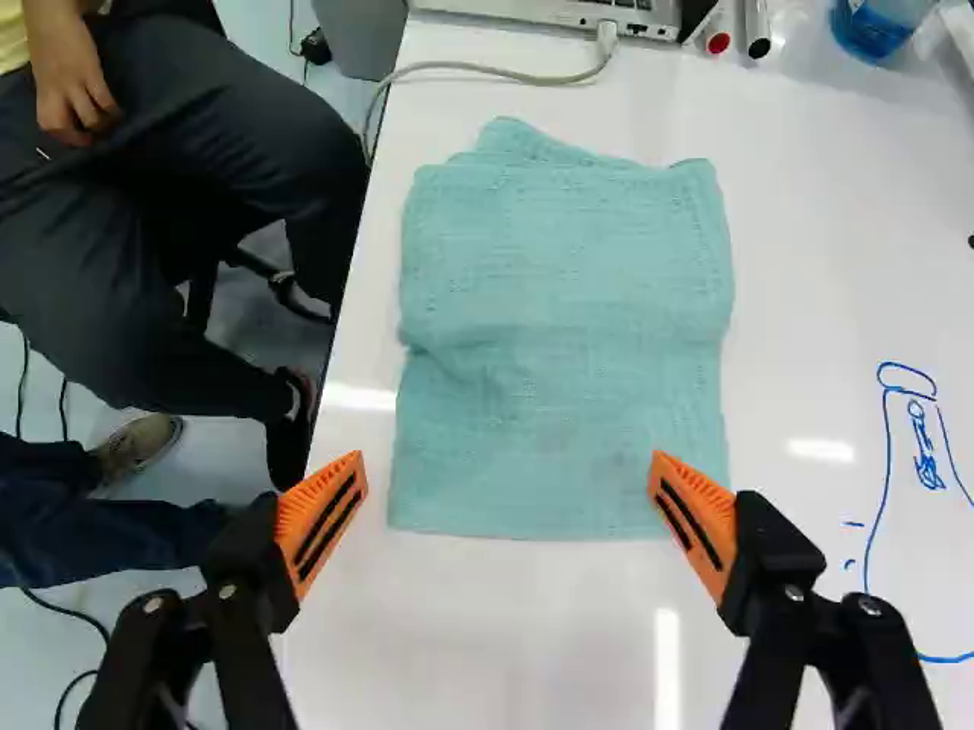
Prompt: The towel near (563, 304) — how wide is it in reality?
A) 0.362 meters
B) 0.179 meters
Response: B

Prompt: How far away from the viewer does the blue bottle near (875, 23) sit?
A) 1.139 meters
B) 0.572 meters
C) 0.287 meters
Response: C

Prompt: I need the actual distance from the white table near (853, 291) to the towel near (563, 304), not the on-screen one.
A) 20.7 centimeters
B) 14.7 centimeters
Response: A

